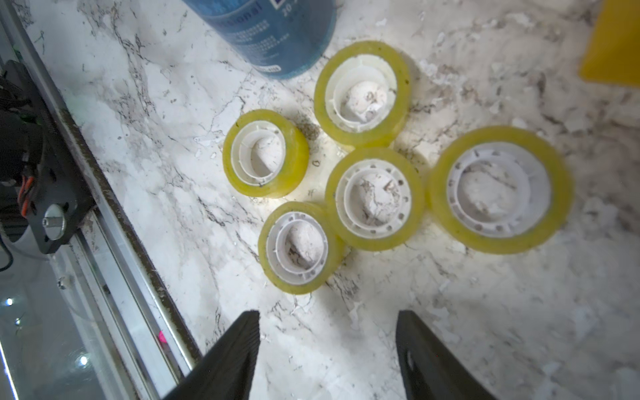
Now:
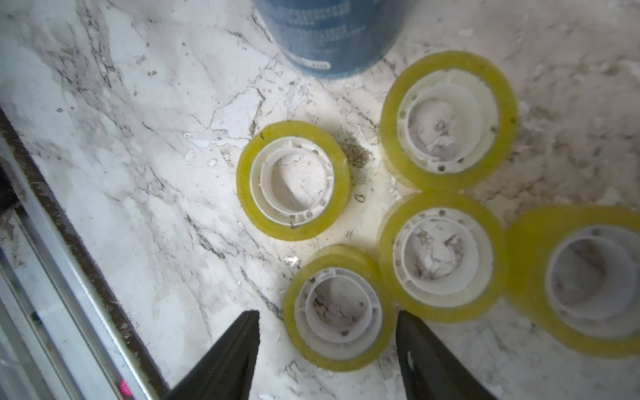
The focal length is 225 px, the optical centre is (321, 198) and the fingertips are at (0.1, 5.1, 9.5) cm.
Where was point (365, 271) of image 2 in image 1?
[313, 212]
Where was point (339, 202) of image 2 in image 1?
[292, 163]
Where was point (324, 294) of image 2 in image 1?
[296, 243]
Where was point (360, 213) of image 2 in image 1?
[317, 175]
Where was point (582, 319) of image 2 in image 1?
[494, 228]
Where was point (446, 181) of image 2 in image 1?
[363, 138]
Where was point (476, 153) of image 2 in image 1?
[385, 111]
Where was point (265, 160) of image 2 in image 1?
[241, 142]
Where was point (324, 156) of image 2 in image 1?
[280, 131]
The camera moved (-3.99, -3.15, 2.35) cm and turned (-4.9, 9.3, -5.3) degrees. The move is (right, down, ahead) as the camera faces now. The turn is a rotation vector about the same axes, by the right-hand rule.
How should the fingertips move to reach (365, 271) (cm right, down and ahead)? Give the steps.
Match in image 1: (313, 212)
Lens distortion: small
With the camera's turn undone = (313, 212) rotated by (4.9, -9.3, 5.3) degrees = (276, 190)
Shift in x = 276 − 365 = -89 px
Pixels from centre = 276 − 321 = -45 px
Depth = (focal length × move right − pixels from centre × move ahead) / shift = (225 × (-3.99) − (-45) × 2.35) / (-89) = (-897.75 − (-105.75)) / (-89) = -792 / (-89) = 8.9 cm
Right of the camera ≈ 1.8 cm
Down from the camera ≈ 2.7 cm
Offset = (right, down, depth) − fingertips = (1.8, 2.7, 8.9) − (0.1, 5.1, 9.5) = (1.7, -2.4, -0.6) cm
If I closed now, would that point be between the fingertips? no
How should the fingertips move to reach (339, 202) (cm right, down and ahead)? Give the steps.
Match in image 1: (292, 163)
Lens distortion: small
With the camera's turn undone = (292, 163) rotated by (4.9, -9.3, 5.3) degrees = (257, 137)
Shift in x = 257 − 339 = -82 px
Pixels from centre = 257 − 321 = -64 px
Depth = (focal length × move right − pixels from centre × move ahead) / shift = (225 × (-3.99) − (-64) × 2.35) / (-82) = (-897.75 − (-150.4)) / (-82) = -747.35 / (-82) = 9.1 cm
Right of the camera = (x − centre x) × depth / focal length = (339 − 321) × 9.1 / 225 = 0.7 cm
Down from the camera = (y − centre y) × depth / focal length = (202 − 198) × 9.1 / 225 = 0.2 cm
Offset = (right, down, depth) − fingertips = (0.7, 0.2, 9.1) − (0.1, 5.1, 9.5) = (0.6, -4.9, -0.4) cm
If I closed now, would that point be between the fingertips? no
